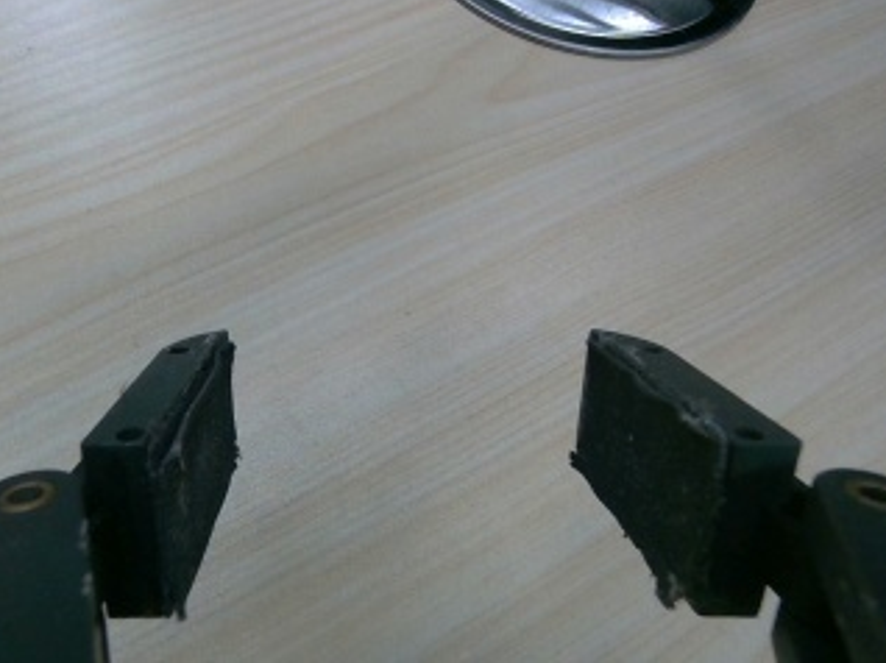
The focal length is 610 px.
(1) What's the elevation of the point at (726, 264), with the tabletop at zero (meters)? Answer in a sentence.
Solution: The point at (726, 264) is 0.000 m above the tabletop.
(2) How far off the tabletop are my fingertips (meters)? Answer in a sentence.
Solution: The tool tip's height over the tabletop is 0.052 m.
